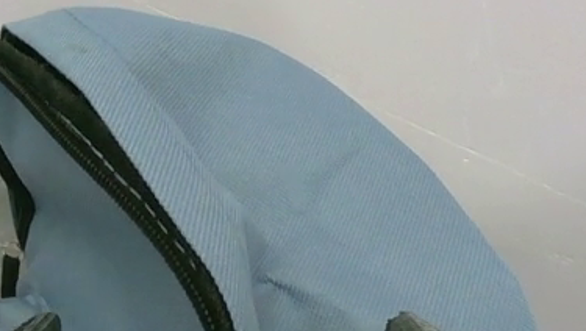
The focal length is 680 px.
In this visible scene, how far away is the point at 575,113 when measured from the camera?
0.512 meters

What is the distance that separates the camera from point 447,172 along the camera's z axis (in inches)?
22.35

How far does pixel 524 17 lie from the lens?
0.503 m

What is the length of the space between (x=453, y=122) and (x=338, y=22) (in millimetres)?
121

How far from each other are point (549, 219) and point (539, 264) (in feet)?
0.139

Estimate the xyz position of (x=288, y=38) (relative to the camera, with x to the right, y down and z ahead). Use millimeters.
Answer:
(-6, -104, 580)

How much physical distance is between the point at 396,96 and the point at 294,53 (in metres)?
0.092

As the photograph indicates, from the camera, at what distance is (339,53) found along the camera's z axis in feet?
1.861

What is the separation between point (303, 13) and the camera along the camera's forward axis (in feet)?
1.858

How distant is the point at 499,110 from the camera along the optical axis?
533mm

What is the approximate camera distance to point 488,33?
1.696ft

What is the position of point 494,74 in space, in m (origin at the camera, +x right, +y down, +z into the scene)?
(0.147, -0.065, 0.525)

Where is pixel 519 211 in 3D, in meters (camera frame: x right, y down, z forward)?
(0.179, 0.038, 0.557)

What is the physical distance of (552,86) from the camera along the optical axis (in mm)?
512

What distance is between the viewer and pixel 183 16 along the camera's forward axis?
61.1 cm
